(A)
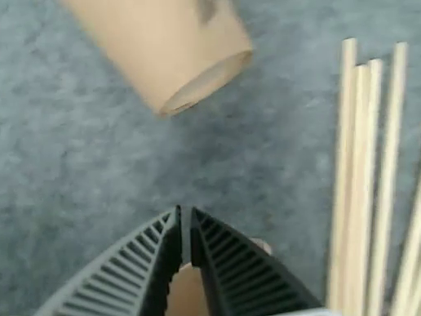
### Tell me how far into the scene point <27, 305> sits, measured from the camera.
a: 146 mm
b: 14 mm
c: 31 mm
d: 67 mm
a

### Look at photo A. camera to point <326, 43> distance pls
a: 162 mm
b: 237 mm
a

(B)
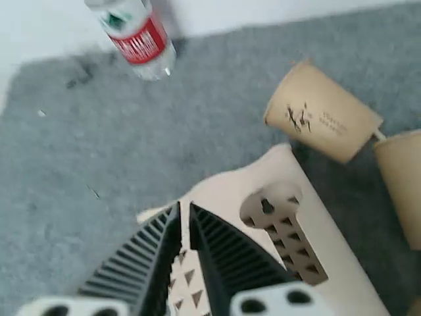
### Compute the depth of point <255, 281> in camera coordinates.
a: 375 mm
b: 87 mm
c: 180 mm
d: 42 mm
b

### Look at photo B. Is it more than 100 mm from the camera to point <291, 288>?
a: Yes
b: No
b

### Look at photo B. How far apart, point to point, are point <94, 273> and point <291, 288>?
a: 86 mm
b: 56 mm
b

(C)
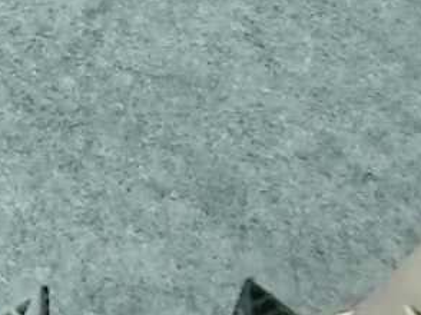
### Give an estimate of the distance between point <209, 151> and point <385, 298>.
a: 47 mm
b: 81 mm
b

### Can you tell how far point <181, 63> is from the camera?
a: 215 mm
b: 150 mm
a

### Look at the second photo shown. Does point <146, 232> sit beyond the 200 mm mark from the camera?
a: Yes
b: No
b

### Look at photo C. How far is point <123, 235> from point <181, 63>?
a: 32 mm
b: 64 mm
b

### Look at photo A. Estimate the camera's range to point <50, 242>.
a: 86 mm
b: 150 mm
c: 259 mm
b

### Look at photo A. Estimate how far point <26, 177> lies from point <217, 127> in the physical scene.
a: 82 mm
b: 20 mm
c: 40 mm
a

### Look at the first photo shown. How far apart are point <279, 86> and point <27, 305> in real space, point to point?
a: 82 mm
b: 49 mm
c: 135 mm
c

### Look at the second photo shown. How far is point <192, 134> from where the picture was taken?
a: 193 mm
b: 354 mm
b

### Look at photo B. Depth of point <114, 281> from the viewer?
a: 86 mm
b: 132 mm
a

